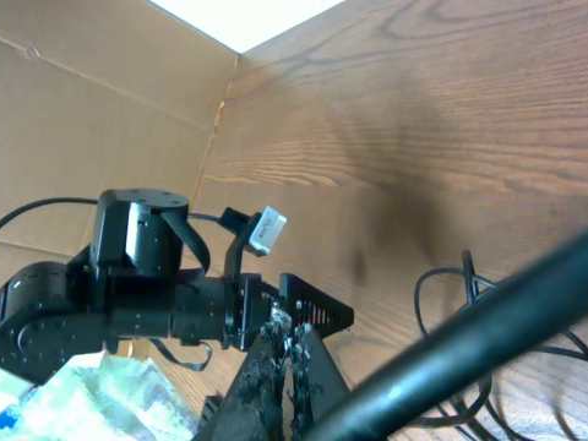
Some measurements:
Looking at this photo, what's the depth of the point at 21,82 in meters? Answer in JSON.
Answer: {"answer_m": 0.766}
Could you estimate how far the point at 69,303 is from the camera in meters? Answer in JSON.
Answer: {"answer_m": 0.278}
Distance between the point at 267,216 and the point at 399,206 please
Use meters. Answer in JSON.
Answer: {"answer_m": 0.194}
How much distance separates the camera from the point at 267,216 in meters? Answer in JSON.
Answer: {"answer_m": 0.374}
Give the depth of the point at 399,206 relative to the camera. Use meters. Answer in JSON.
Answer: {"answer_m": 0.492}
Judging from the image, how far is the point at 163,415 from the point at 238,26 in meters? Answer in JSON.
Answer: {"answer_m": 0.987}
